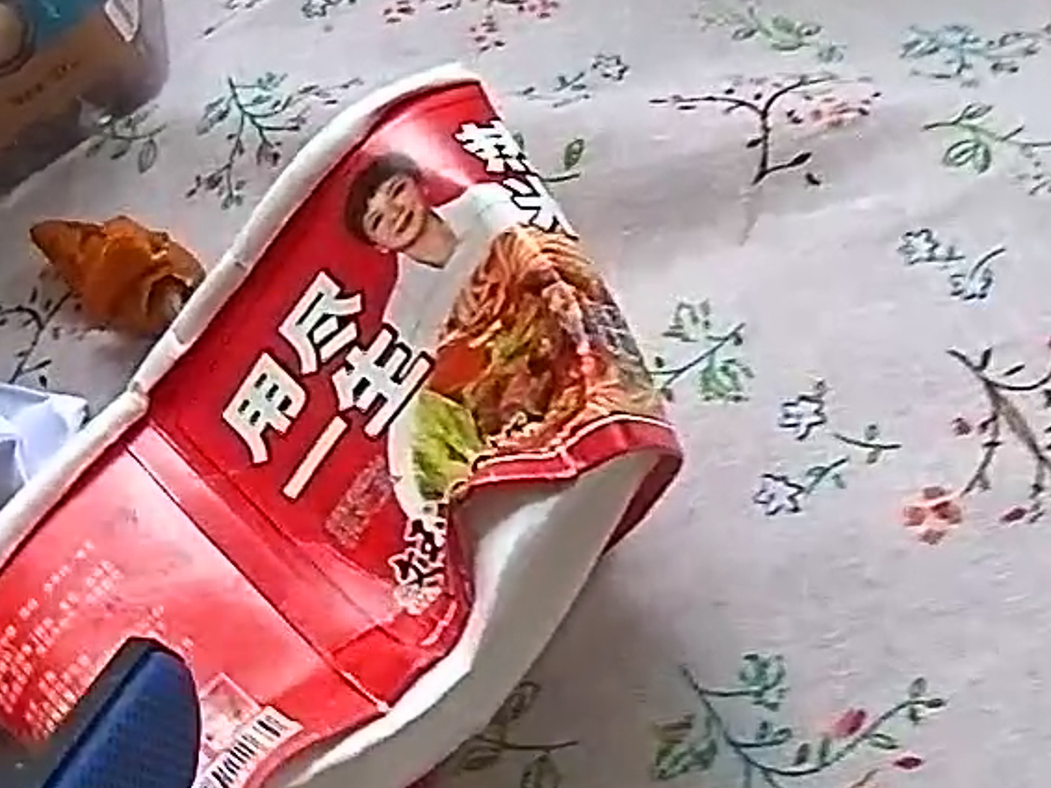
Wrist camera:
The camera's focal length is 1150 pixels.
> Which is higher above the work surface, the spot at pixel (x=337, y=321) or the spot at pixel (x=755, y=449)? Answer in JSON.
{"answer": "spot at pixel (x=337, y=321)"}
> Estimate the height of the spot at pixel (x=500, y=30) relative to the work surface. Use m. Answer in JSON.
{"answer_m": 0.000}
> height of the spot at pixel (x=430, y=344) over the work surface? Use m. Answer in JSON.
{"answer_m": 0.055}
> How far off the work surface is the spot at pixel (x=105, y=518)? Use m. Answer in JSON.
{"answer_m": 0.051}
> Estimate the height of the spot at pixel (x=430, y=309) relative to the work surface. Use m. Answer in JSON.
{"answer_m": 0.057}
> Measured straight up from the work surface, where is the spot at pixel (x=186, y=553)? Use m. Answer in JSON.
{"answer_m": 0.048}
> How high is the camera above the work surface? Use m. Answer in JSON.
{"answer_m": 0.198}
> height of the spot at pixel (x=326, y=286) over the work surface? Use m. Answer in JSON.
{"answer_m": 0.057}
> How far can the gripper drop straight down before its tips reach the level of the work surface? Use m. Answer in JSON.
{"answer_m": 0.072}
